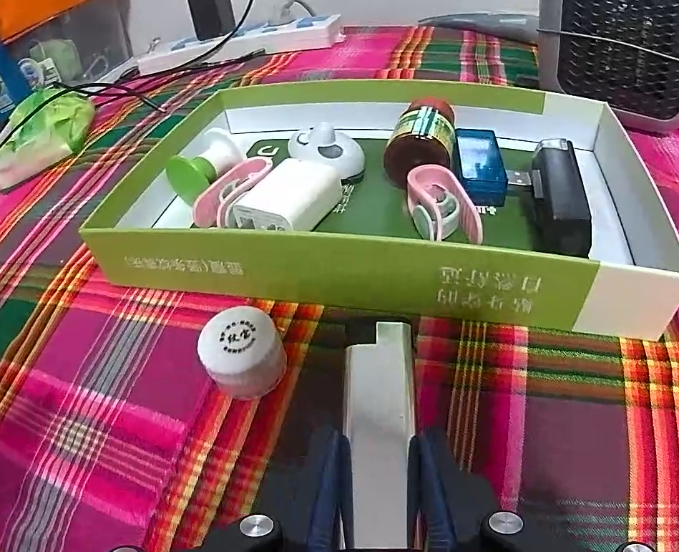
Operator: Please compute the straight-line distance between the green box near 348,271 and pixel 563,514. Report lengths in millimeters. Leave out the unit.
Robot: 102
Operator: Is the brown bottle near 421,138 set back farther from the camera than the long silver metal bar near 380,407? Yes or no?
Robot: yes
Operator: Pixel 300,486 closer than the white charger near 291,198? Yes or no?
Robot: yes
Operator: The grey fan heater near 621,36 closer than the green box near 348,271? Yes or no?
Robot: no
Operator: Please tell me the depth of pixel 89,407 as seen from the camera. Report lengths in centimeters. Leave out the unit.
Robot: 14.6
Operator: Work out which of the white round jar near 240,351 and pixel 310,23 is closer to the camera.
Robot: white round jar near 240,351
